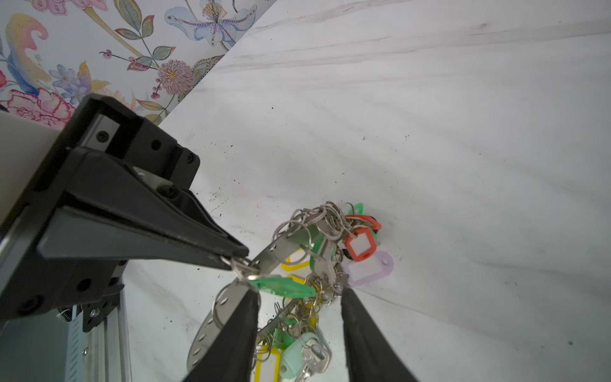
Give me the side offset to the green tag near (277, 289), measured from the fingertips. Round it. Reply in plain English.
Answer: Centering the tool tip on the green tag near (277, 289) calls for a sideways translation of 1 cm left.
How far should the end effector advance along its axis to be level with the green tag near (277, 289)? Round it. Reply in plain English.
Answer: In the gripper's forward direction, the gap from the tips to the green tag near (277, 289) measures 1 cm.
